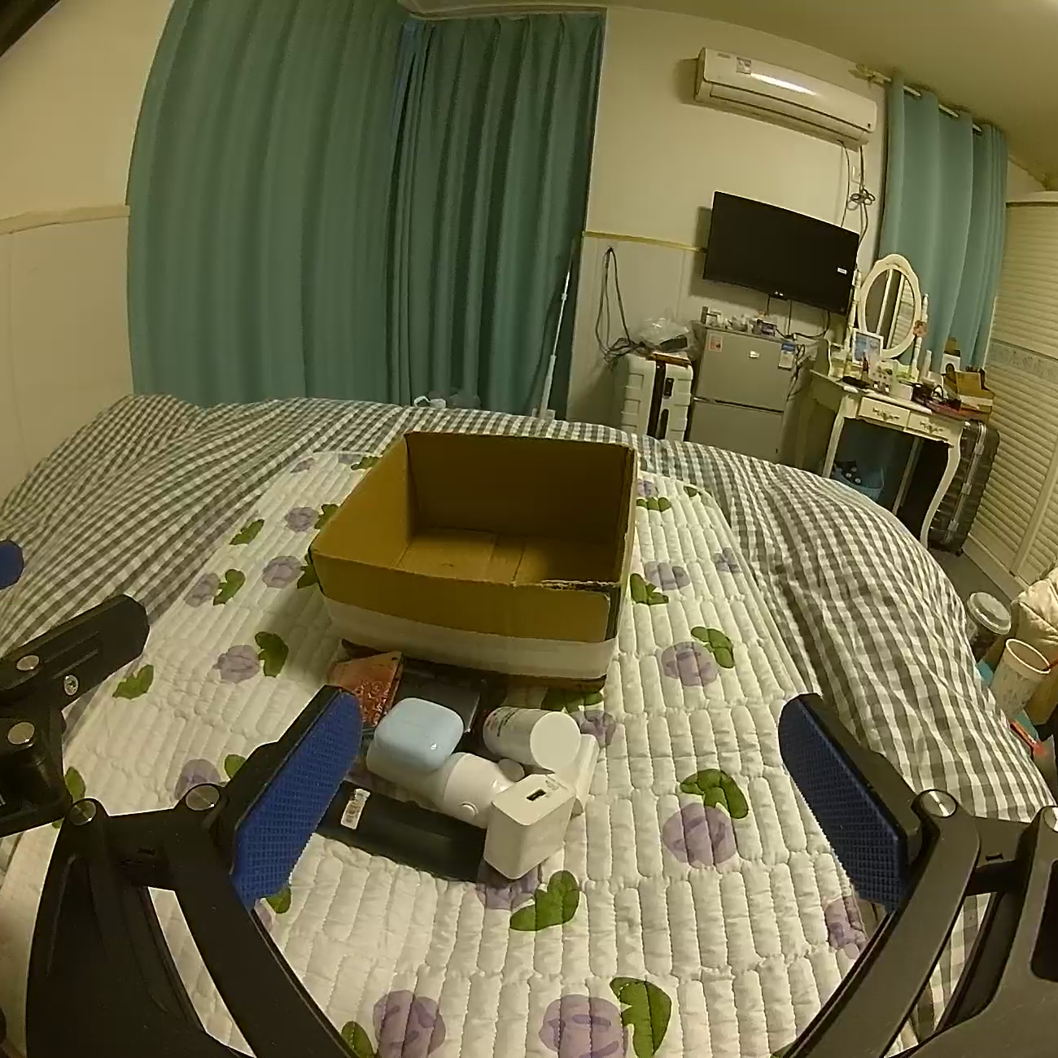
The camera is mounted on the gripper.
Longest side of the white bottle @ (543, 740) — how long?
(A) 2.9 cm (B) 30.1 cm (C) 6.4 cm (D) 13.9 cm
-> (C)
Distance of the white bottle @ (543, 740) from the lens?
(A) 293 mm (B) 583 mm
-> (A)
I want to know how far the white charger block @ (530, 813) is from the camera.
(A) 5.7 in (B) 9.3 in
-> (B)
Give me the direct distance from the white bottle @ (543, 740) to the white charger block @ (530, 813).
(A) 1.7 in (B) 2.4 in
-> (B)
